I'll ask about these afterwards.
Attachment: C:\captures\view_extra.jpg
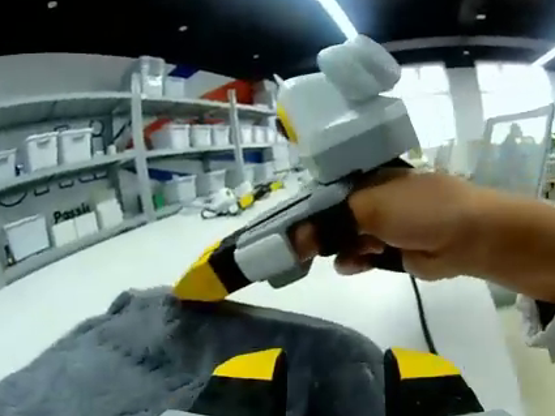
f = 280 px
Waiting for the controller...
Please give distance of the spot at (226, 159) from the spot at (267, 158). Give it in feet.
3.0
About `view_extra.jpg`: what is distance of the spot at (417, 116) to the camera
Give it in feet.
15.2
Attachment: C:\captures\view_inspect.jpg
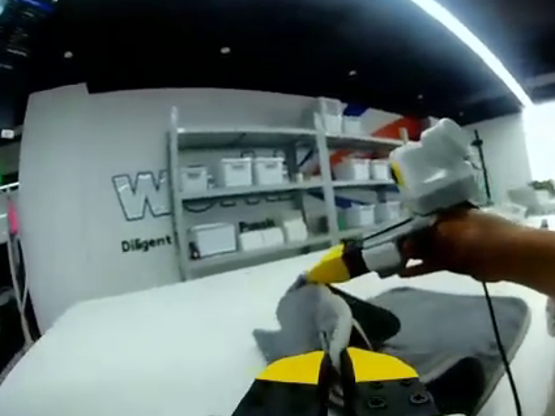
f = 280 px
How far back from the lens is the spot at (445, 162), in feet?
0.6
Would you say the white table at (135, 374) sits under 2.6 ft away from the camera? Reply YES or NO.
YES
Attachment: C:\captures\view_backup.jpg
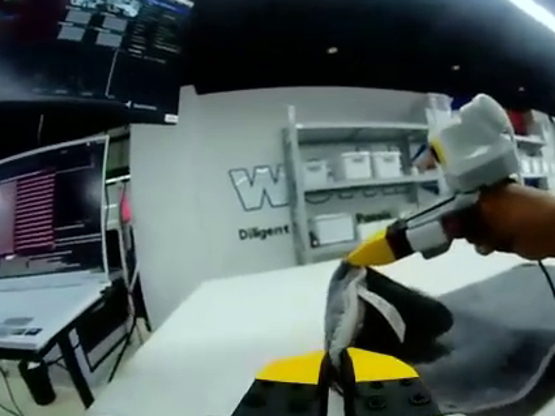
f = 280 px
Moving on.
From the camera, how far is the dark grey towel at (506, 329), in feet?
0.8
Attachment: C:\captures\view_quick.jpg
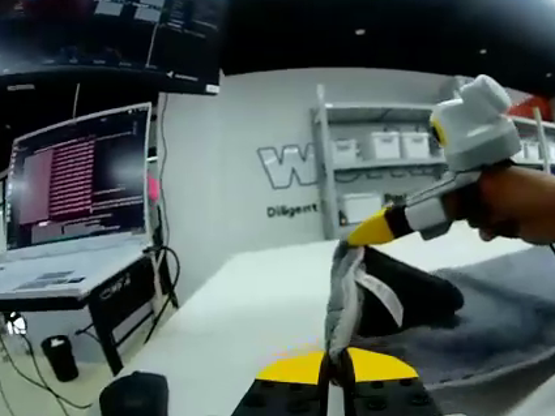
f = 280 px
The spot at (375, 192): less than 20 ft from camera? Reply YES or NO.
YES
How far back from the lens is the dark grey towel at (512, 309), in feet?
0.7
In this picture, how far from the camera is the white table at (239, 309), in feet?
1.5
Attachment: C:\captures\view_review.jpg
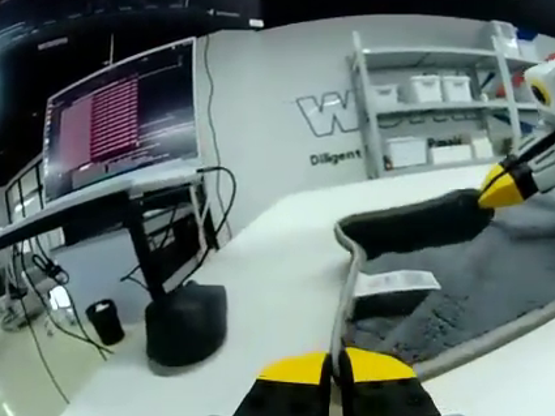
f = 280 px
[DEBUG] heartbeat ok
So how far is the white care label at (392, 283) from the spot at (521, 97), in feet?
11.5
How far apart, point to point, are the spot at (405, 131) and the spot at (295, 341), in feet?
9.8
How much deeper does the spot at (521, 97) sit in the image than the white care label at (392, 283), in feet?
6.2
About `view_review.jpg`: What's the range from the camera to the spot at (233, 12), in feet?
1.5
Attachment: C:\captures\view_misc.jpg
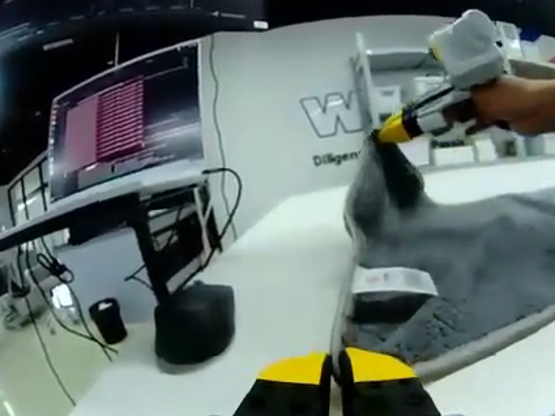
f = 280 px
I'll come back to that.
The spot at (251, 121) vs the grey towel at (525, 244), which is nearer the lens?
grey towel at (525, 244)
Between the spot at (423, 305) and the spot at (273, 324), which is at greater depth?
spot at (273, 324)
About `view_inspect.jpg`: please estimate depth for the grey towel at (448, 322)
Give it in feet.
1.1
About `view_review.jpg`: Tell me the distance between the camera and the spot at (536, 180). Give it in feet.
0.5
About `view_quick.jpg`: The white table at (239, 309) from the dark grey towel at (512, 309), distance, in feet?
1.3
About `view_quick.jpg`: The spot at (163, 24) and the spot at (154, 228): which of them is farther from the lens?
spot at (154, 228)
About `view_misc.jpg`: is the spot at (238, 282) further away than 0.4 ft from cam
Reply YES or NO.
YES
